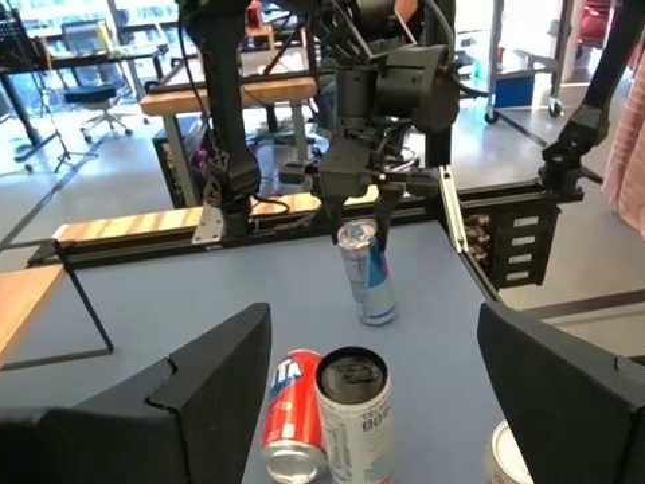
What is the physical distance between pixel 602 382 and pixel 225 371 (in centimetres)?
6.0

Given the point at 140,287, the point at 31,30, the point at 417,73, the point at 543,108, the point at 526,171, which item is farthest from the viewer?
the point at 543,108

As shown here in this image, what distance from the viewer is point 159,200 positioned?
2651 mm

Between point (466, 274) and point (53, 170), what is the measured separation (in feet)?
11.275

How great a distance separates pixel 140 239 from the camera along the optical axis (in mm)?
788

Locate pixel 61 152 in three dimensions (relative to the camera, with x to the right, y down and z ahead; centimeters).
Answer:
(-210.4, -71.8, 354.7)

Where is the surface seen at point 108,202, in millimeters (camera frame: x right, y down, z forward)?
(-1316, -242, 2706)

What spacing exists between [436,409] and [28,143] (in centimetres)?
422.1

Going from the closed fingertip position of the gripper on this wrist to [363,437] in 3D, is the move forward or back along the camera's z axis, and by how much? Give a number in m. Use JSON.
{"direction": "forward", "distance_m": 0.199}

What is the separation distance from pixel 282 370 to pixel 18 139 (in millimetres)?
4304

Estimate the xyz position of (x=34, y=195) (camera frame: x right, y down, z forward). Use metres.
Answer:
(-1.881, -0.301, 2.876)

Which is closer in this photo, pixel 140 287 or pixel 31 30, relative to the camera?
pixel 140 287

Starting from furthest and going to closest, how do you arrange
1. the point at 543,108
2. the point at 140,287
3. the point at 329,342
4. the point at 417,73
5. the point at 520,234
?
the point at 543,108 → the point at 520,234 → the point at 140,287 → the point at 329,342 → the point at 417,73

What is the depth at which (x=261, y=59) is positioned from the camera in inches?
76.08

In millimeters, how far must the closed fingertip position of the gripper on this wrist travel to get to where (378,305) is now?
449

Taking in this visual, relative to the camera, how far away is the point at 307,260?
70.7cm

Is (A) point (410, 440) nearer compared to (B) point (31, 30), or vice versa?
(A) point (410, 440)

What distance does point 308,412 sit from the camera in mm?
393

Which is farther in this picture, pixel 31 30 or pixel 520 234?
pixel 31 30

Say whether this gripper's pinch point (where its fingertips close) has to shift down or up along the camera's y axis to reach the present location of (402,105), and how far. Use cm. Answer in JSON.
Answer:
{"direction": "up", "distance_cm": 15.0}

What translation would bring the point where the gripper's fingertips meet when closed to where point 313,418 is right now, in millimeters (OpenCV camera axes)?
(-21, 139, 279)

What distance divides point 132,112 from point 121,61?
29.83 inches

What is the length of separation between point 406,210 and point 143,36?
3333mm

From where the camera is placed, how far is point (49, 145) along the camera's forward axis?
3.696 m

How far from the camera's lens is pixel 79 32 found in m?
3.011

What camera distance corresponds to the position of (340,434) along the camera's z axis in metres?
0.311

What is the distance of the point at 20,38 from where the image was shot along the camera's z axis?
2.897m
